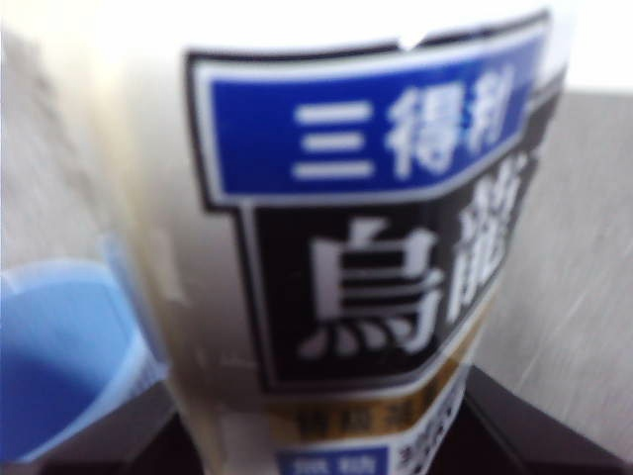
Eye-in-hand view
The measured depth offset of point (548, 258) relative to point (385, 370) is 0.27 metres.
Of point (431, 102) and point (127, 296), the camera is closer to point (431, 102).
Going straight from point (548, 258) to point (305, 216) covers 0.33 metres.
